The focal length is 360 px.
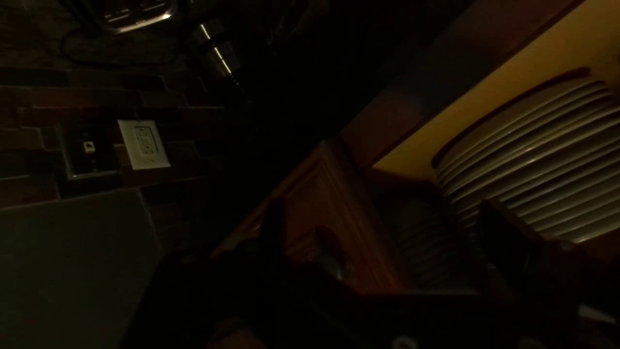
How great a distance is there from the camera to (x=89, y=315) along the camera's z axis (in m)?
0.538

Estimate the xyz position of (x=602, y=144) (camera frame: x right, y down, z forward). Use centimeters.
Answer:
(24.5, -2.6, 30.1)

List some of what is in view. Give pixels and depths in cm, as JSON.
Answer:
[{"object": "wooden cabinet door", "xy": [334, 203], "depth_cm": 28.8}, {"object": "round knob", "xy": [334, 263], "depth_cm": 27.1}]

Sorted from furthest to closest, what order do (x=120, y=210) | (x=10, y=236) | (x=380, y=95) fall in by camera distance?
(x=120, y=210) > (x=10, y=236) > (x=380, y=95)

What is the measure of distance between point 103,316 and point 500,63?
0.615 meters

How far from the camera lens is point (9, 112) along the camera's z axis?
625 mm

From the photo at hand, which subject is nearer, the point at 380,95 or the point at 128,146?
the point at 380,95

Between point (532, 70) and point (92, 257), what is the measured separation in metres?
0.647

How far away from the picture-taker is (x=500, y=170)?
0.341m

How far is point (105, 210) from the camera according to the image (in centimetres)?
62.7

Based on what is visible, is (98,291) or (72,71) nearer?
(98,291)

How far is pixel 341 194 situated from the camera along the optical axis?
0.927 ft

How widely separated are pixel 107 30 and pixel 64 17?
0.815 feet

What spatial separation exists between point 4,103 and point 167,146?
278mm

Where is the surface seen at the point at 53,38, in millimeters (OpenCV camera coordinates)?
(-492, -260, 674)

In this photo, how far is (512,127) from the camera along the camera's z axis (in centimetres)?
33.0

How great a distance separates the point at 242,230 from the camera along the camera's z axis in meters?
0.387

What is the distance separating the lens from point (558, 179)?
31.2cm
